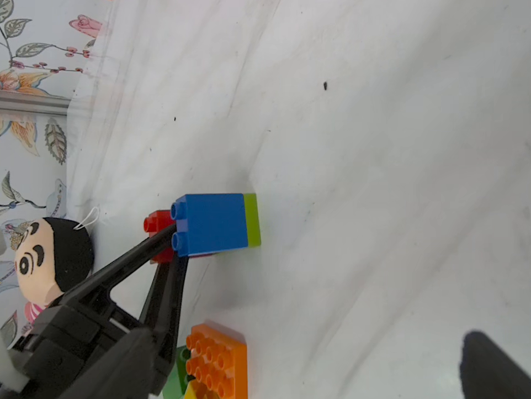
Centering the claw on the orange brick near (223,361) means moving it 52 mm to the left and 128 mm down.
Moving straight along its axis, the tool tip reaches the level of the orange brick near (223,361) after 89 mm.
